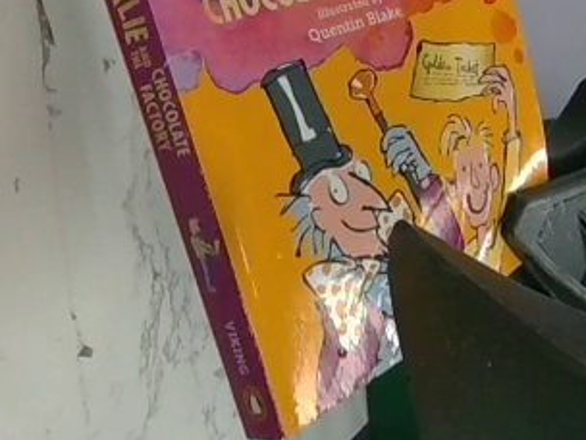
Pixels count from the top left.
the point at [401, 31] distance from viewpoint:
206 millimeters
distance camera to the point at [338, 157]:
189 millimeters
3D distance between the point at [228, 155] and the point at [270, 313]:
37 millimeters
